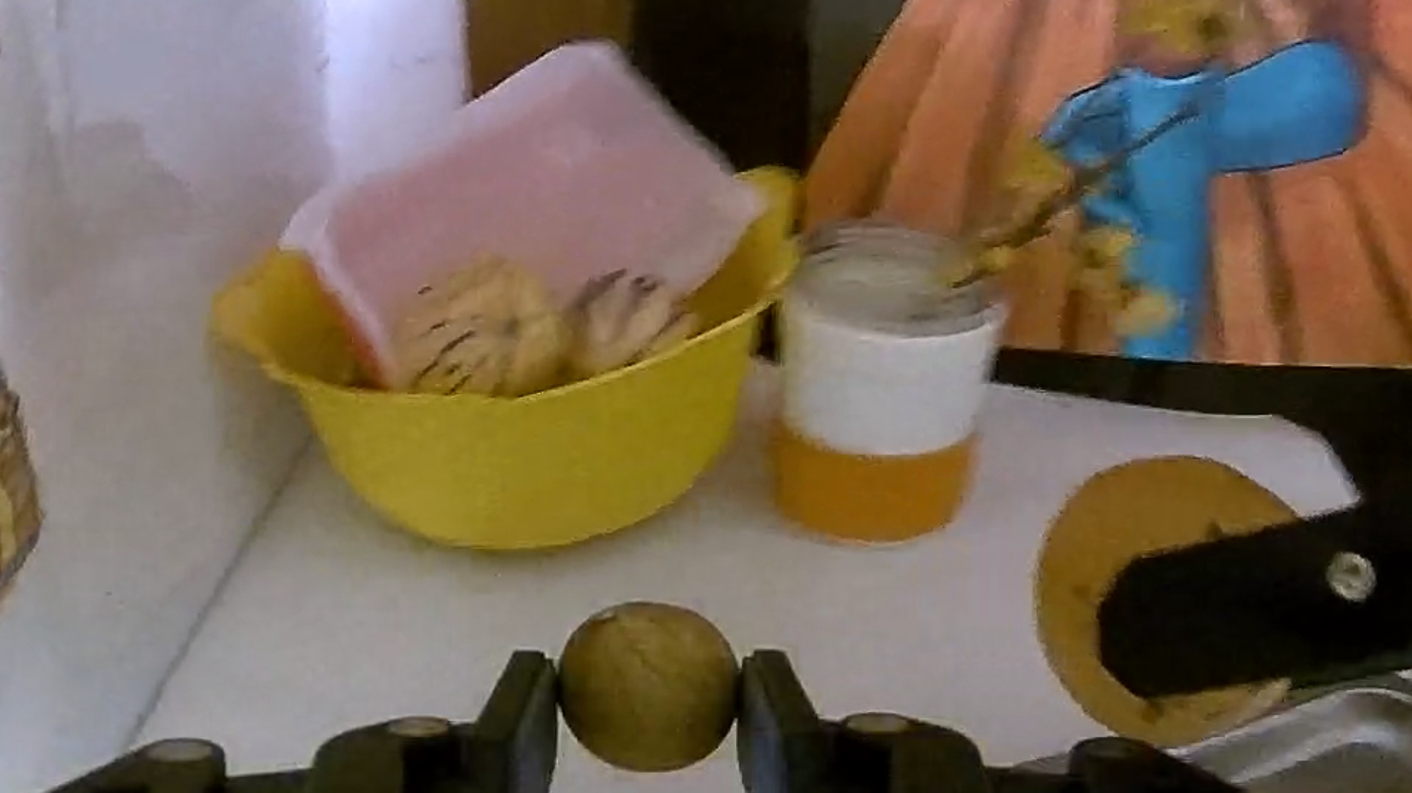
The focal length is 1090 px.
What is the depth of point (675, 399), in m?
0.359
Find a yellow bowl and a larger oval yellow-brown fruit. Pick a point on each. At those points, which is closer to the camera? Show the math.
Yellow bowl: pixel (582, 461), depth ≈ 35.8 cm
Larger oval yellow-brown fruit: pixel (648, 673), depth ≈ 14.9 cm
Comparison: 14.9 < 35.8
Closer to the camera: larger oval yellow-brown fruit
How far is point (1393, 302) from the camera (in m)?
0.716
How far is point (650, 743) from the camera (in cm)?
14.8
